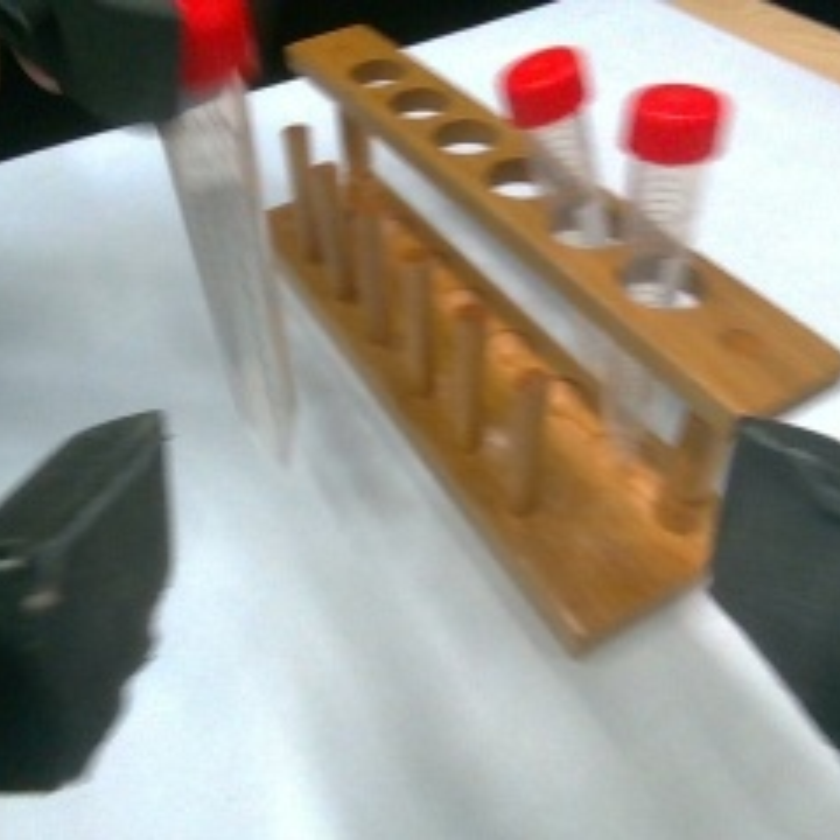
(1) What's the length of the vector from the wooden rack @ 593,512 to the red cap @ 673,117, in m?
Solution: 0.118 m
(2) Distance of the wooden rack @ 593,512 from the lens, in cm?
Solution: 23.4 cm
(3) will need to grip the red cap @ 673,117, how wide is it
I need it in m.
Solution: 0.019 m
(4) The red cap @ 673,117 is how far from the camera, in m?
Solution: 0.162 m
